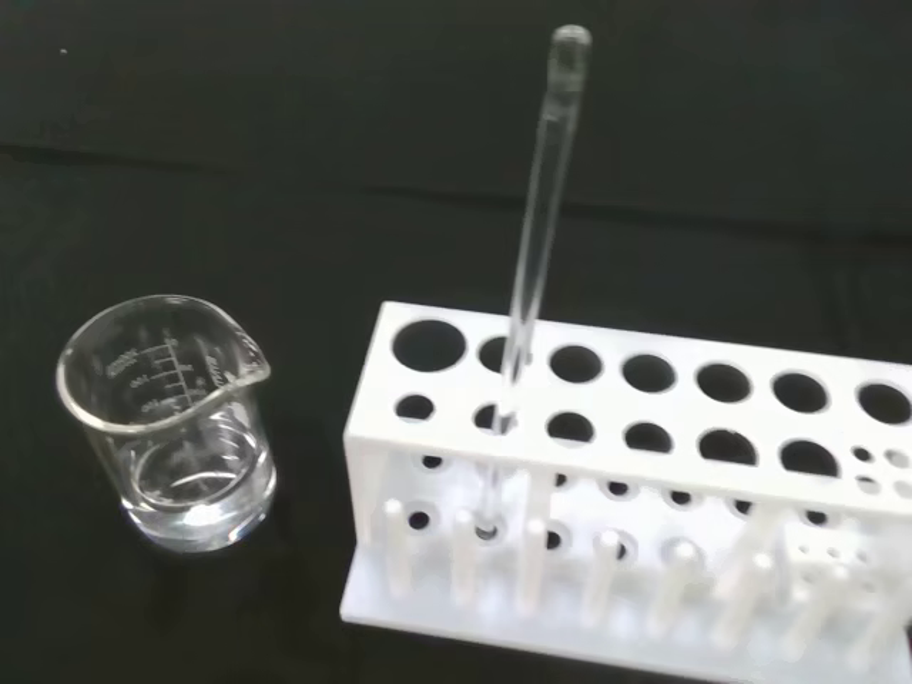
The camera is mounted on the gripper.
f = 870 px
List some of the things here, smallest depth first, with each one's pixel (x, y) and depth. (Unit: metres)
- glass stirring rod: [570, 46], 0.201 m
- glass beaker: [160, 388], 0.384 m
- white test tube rack: [667, 505], 0.397 m

